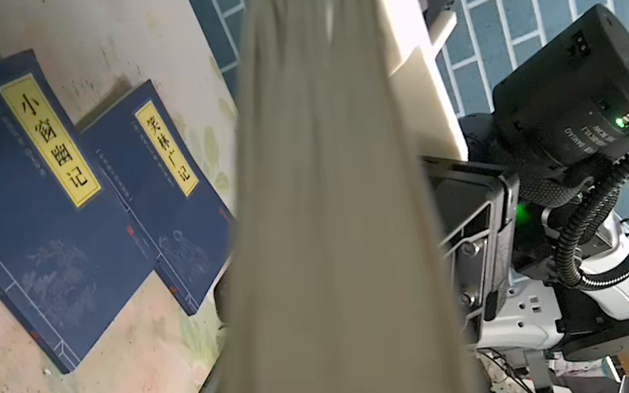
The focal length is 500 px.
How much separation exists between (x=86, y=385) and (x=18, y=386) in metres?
0.052

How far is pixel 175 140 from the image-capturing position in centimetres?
53.6

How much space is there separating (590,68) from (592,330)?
313 millimetres

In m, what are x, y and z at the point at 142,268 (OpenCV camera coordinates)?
(-0.149, 0.060, 0.432)

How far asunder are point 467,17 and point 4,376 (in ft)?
2.120

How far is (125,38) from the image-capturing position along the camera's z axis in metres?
0.542

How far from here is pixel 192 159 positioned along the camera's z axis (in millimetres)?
553

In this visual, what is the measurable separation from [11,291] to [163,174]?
199 mm

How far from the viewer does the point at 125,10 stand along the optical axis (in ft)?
1.832

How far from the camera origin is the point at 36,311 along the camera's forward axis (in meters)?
0.336

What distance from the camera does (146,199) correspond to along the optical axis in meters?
0.471

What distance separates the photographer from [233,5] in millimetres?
766

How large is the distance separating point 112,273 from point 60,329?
0.064m

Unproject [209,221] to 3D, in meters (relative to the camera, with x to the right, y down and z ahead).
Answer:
(-0.115, 0.028, 0.548)

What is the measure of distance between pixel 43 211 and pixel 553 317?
43.7cm

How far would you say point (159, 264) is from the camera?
1.517 ft

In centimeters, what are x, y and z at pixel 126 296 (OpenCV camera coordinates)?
(-15.5, 7.9, 40.9)

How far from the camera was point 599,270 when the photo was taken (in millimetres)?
310
